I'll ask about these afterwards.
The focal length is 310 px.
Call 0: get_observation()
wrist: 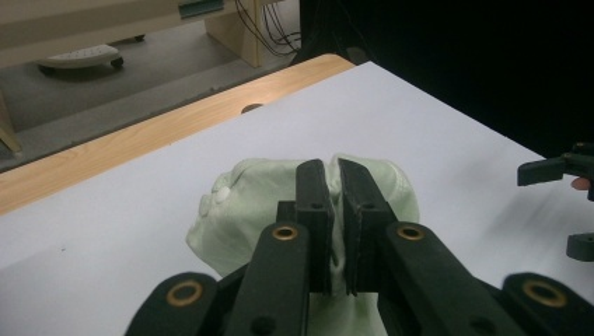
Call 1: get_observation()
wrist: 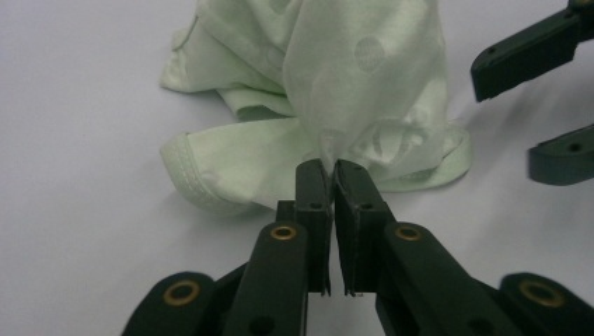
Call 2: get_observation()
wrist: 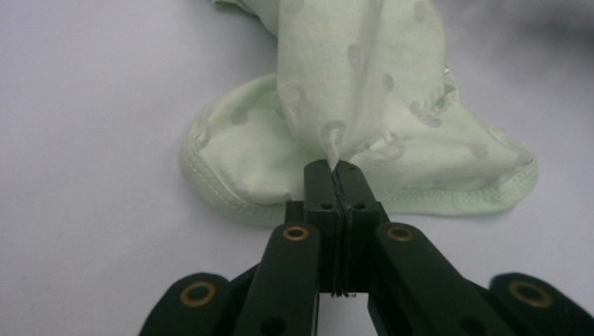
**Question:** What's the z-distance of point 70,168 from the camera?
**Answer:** Around 4.7 inches.

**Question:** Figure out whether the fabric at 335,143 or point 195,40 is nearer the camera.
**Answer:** The fabric at 335,143.

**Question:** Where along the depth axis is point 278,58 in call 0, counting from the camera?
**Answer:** Around 70.1 inches.

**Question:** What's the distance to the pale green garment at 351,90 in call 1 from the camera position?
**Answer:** Around 3.0 inches.

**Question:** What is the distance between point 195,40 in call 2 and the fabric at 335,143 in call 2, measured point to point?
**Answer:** Around 4.2 inches.

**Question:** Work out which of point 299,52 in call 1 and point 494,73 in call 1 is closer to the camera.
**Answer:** Point 299,52 in call 1.

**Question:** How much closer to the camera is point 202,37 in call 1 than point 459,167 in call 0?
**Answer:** 10.4 inches.

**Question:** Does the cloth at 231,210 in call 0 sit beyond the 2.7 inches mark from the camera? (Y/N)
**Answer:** Y.

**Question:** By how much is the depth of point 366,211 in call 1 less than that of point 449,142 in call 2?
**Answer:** 1.8 inches.

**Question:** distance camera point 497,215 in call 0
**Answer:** Around 13.8 inches.

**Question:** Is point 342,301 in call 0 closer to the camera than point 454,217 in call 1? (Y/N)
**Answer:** Y.

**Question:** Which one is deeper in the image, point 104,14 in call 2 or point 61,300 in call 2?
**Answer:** Point 104,14 in call 2.

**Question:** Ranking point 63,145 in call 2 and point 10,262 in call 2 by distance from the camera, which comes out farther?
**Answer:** Point 63,145 in call 2.

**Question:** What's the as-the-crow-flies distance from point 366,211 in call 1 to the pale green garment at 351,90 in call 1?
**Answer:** Around 1.2 inches.

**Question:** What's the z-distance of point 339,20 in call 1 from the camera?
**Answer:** Around 2.8 inches.

